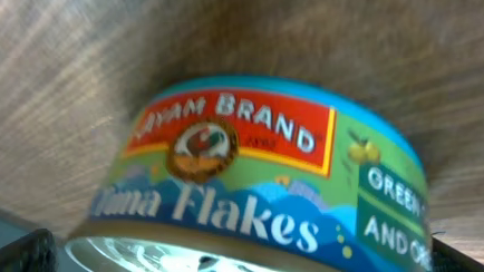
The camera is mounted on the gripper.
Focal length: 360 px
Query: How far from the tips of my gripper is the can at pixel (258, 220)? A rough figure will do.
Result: Approximately 5 centimeters.
